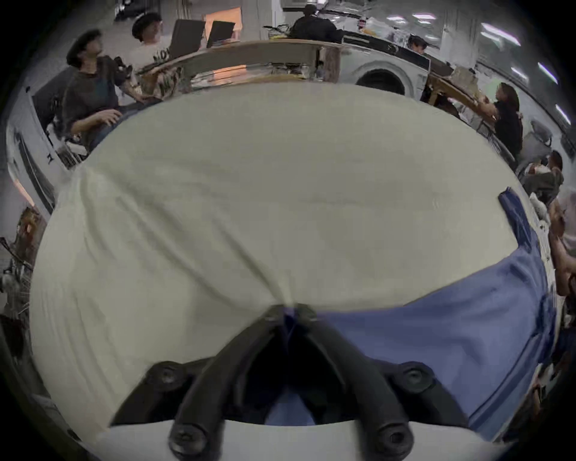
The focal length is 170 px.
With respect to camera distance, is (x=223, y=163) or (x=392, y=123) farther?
(x=392, y=123)

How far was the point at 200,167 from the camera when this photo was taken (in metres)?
0.174

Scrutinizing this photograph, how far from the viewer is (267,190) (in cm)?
15.5

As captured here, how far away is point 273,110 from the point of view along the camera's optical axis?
26.0 centimetres

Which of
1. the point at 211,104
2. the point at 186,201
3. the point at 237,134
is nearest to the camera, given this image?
the point at 186,201

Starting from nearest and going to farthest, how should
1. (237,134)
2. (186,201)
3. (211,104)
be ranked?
(186,201) < (237,134) < (211,104)

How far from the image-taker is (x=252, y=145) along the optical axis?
7.66 inches

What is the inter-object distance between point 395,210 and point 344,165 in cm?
7.4

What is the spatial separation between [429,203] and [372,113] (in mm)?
253

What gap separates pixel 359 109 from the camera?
0.286 m

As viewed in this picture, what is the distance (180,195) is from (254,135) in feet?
0.419

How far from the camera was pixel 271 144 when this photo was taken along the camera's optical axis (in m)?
0.194

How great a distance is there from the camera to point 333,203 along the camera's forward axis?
15.2 cm

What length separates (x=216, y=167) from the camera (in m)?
0.173

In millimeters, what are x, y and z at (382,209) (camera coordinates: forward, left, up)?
(150, -92, 22)

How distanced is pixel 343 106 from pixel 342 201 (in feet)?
0.912

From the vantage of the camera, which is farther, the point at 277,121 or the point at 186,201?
the point at 277,121

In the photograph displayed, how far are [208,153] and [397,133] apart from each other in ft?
1.042

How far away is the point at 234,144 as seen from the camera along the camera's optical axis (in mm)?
197

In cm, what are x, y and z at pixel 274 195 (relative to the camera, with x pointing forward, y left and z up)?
(15.3, 1.3, 3.3)

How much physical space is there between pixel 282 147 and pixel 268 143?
0.021 metres

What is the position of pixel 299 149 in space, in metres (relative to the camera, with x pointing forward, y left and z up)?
(0.189, -0.013, 0.098)

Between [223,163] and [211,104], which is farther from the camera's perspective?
[211,104]
